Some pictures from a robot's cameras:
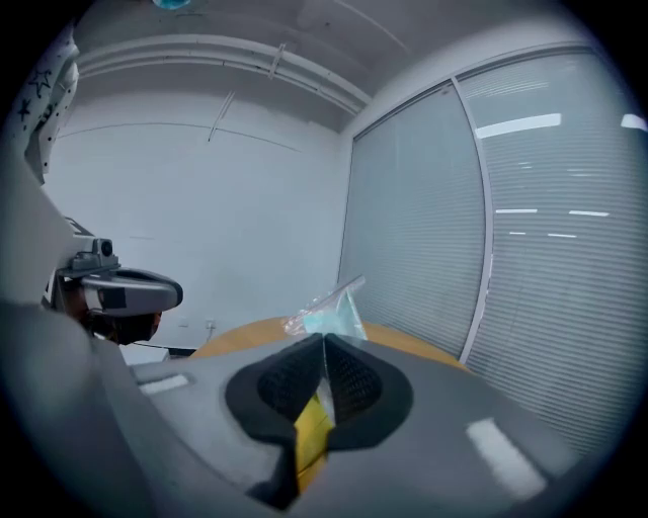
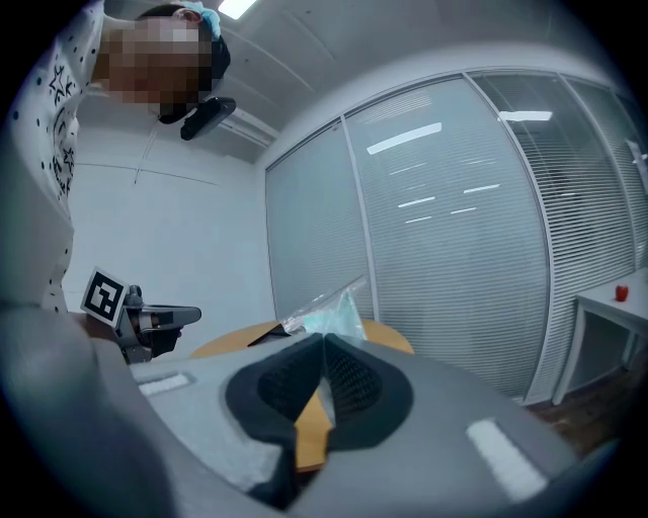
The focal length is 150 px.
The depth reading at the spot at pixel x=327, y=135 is 118 cm.
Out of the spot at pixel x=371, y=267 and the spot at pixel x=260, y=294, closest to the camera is the spot at pixel x=371, y=267.
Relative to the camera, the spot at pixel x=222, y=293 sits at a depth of 134 cm.
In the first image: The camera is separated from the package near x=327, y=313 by 12 cm.
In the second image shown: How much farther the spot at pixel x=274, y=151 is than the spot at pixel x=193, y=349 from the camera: 60 cm.
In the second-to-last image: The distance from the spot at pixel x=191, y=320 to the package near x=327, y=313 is 156 cm.
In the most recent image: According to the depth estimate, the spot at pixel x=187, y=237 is 116 cm from the camera.
